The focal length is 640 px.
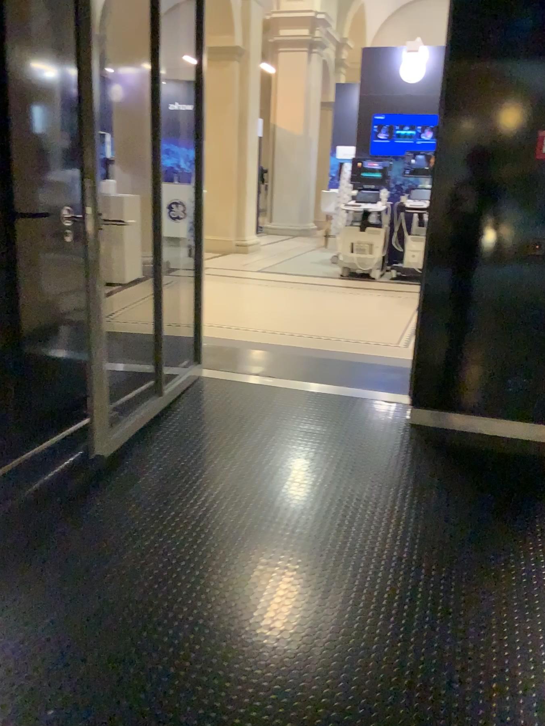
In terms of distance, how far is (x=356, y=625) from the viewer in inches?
80.8

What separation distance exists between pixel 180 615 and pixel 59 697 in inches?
17.0

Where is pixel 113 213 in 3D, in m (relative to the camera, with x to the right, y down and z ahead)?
(-0.69, -0.65, 2.78)

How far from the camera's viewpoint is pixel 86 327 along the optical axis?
107 inches

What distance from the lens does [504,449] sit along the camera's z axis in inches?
126

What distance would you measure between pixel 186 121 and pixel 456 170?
5.14ft

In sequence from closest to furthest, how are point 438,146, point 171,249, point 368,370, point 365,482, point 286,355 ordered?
point 365,482 < point 438,146 < point 171,249 < point 368,370 < point 286,355

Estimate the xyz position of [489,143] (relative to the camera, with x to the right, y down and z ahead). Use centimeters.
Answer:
(104, -105, 306)

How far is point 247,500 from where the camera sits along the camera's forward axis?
2737 mm

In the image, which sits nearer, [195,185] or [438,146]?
[438,146]

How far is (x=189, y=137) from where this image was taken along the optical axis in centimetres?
371

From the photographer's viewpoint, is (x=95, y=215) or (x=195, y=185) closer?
(x=95, y=215)

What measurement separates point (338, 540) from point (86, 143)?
5.97 feet

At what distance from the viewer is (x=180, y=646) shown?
196 centimetres

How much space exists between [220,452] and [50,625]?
4.14ft

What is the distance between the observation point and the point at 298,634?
2.02 meters

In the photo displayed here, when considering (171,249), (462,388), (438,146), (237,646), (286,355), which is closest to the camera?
(237,646)

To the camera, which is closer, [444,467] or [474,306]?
[444,467]

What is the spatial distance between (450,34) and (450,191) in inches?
28.1

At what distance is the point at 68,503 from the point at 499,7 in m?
2.89

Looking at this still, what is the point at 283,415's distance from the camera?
142 inches

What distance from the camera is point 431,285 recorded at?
336 cm

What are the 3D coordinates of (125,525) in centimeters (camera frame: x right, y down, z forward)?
(-57, 63, 254)
